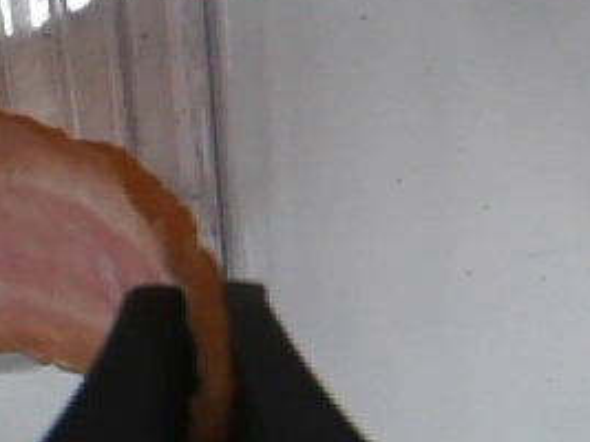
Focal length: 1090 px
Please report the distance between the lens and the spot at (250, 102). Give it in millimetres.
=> The depth is 195 mm.
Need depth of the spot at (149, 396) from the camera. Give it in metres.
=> 0.094 m.
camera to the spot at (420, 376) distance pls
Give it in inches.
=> Close to 8.8 in.
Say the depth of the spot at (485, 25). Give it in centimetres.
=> Somewhere near 19.3 cm.
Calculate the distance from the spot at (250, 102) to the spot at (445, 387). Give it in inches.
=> Approximately 2.8 in.
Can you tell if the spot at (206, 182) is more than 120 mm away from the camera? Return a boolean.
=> True
